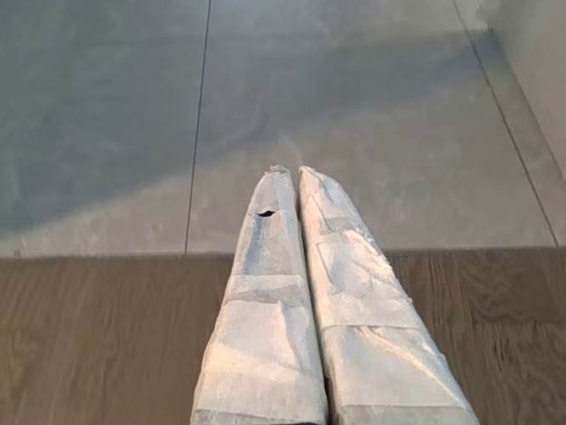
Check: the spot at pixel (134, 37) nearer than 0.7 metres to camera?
No

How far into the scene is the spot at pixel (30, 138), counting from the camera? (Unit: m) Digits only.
1.10

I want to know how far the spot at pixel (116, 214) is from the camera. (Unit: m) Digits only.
0.97

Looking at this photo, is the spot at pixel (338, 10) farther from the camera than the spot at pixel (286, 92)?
Yes

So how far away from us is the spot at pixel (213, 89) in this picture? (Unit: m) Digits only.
1.20

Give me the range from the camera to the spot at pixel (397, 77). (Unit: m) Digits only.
1.23

